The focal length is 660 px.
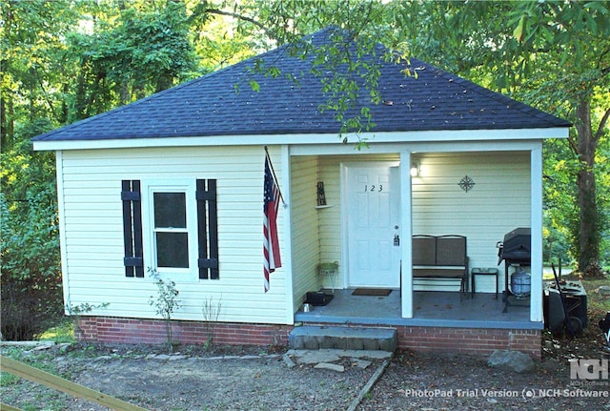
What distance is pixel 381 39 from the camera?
8.85 m

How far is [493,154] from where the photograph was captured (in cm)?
1013

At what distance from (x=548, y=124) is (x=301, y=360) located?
428cm

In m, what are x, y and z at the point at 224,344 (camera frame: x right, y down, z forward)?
(-1.17, 2.03, 9.54)

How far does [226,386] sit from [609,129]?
16320 mm

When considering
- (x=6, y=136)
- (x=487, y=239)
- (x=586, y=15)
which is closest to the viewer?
(x=586, y=15)

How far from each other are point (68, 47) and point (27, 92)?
3.06 m

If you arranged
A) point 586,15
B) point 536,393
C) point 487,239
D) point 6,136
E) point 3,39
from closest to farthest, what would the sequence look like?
point 586,15, point 536,393, point 487,239, point 3,39, point 6,136

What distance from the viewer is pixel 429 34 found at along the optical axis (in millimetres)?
7906

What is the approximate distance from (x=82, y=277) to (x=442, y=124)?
5800 mm

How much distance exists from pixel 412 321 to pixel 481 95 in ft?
10.6

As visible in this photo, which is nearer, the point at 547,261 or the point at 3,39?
the point at 3,39

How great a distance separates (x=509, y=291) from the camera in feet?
32.8

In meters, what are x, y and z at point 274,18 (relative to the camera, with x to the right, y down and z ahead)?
(-0.36, -2.22, 7.80)

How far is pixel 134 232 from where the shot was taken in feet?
31.7

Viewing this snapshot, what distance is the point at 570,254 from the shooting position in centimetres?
1772

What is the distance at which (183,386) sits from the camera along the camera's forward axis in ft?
25.5

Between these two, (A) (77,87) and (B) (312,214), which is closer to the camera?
(B) (312,214)

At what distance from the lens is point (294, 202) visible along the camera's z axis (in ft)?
31.4

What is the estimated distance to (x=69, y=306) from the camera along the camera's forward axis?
394 inches

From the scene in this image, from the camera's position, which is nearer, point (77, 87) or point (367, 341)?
point (367, 341)

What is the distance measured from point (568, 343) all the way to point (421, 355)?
236 cm

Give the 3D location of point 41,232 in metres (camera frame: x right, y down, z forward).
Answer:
(-5.88, 0.60, 14.61)
